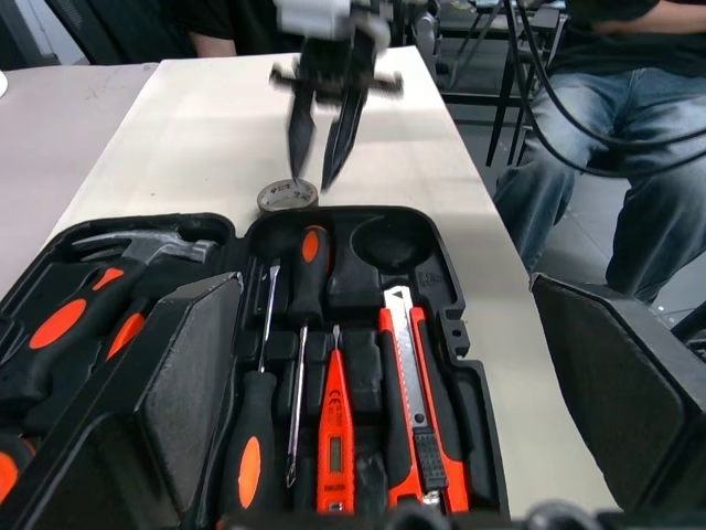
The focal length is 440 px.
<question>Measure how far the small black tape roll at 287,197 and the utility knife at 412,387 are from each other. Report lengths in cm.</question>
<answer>around 21 centimetres</answer>
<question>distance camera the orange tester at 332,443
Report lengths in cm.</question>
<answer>around 21 centimetres</answer>
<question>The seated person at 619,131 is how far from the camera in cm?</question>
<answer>around 91 centimetres</answer>
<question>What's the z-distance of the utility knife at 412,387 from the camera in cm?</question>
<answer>around 23 centimetres</answer>
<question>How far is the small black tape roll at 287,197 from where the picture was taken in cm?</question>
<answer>around 37 centimetres</answer>
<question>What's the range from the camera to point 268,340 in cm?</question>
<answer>around 25 centimetres</answer>
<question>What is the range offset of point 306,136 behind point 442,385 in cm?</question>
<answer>around 10 centimetres</answer>
